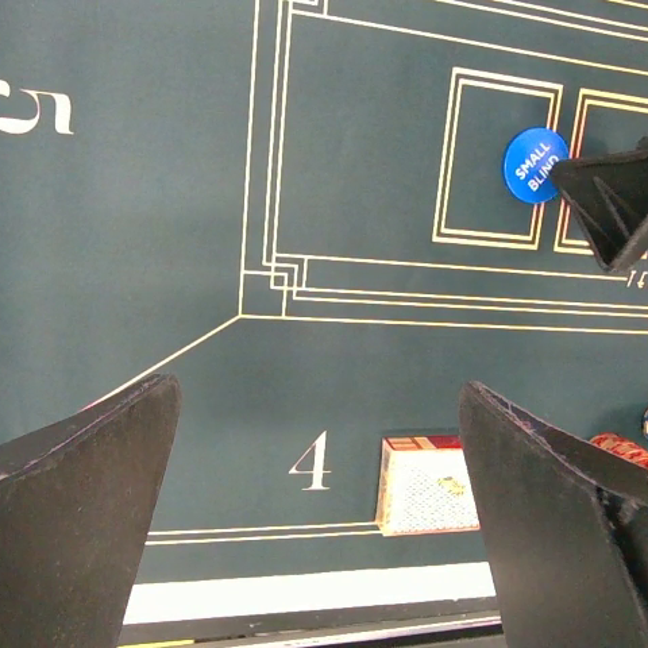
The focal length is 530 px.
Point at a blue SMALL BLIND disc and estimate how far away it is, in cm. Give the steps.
Pixel: (535, 149)
Endpoints: (523, 200), (544, 128)
Apparent span = √((544 − 523)² + (200 − 128)²) = 75 px
Actual span ≈ 4.7 cm
Depth = focal length × actual span / apparent span = 530 × 4.7 / 75 = 33.2 cm
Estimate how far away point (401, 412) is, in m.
0.372
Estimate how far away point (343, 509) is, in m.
0.380
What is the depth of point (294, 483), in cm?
36.7
